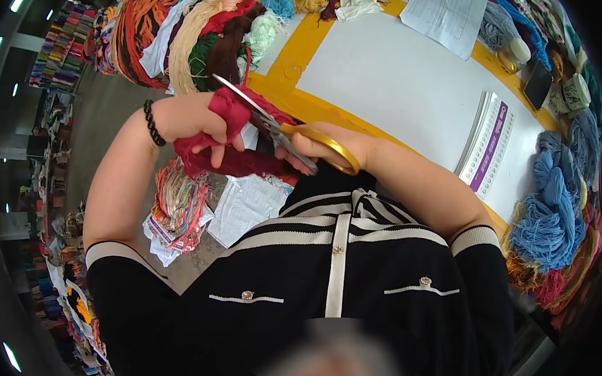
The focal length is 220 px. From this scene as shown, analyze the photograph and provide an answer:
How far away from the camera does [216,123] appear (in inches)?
9.42

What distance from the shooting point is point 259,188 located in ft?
3.916

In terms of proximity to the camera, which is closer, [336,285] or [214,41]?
[336,285]

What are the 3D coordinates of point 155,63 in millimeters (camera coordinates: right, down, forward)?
(-532, -468, 569)

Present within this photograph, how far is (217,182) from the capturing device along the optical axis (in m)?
1.271

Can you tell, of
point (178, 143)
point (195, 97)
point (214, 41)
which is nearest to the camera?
point (195, 97)

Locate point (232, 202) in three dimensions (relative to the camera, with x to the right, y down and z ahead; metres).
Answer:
(-0.399, 0.086, 1.230)

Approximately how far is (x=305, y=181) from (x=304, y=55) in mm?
324

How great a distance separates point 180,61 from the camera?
17.72 inches

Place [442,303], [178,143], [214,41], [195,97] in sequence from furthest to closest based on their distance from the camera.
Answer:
1. [214,41]
2. [178,143]
3. [195,97]
4. [442,303]

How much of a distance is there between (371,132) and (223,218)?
1.074m

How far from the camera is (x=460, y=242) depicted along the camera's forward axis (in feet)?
0.728

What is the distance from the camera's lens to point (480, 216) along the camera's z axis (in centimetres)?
22.2

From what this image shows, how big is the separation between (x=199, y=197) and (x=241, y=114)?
1.158 meters

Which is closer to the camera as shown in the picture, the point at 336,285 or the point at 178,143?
the point at 336,285

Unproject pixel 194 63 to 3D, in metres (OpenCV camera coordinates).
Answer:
(-0.277, -0.334, 0.455)

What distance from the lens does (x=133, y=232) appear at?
0.238 metres

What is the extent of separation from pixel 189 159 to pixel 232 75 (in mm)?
317

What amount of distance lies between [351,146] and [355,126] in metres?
0.172

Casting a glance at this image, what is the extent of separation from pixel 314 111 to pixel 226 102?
244mm

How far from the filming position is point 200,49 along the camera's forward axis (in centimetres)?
44.0

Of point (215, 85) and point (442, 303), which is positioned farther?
point (215, 85)

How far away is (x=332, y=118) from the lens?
434mm
